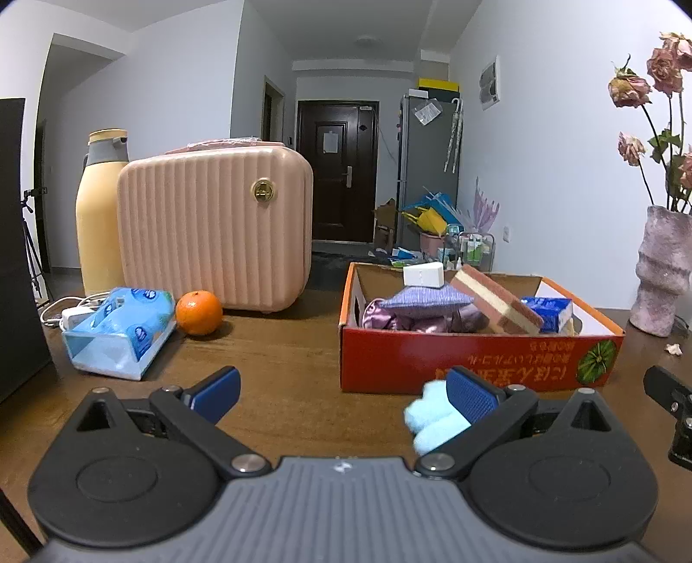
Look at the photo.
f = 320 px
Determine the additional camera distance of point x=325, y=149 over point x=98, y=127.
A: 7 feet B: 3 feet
A
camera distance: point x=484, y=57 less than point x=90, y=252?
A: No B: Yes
A
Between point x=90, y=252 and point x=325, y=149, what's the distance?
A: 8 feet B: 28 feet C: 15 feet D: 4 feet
C
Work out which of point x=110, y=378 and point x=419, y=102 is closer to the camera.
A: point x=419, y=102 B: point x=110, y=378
B
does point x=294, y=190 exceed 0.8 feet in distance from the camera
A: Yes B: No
A
